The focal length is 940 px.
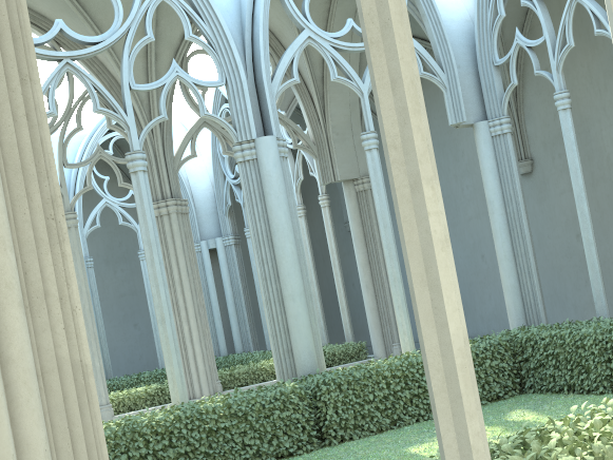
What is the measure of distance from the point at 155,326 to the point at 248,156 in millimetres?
13386

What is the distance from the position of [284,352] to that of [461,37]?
18.7 ft

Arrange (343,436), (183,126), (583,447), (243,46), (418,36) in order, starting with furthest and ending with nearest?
(183,126)
(418,36)
(243,46)
(343,436)
(583,447)

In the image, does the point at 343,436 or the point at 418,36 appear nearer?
the point at 343,436

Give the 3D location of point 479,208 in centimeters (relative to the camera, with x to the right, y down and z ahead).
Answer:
(409, -52, 2191)

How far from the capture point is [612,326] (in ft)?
35.3

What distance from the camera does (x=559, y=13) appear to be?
18602mm

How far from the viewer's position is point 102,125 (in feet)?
82.5

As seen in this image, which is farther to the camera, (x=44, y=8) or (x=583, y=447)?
(x=44, y=8)

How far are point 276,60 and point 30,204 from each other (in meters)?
15.5

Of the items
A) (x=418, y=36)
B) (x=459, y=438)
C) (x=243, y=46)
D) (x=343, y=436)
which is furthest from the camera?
(x=418, y=36)

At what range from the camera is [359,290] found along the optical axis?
92.1 ft

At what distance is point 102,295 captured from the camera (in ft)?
94.4

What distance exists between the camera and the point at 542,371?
1208 centimetres

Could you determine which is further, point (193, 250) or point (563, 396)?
point (193, 250)

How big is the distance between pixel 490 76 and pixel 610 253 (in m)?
5.86

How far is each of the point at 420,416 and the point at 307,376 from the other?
1.56m

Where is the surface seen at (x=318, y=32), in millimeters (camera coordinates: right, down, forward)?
(172, -2721, 13102)

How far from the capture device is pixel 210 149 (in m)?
27.1

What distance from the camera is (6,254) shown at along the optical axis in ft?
9.12

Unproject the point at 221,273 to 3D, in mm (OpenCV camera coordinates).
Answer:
(-2330, 1212, 26056)

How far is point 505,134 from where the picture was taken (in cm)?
1394

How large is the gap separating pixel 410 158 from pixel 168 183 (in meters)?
13.4
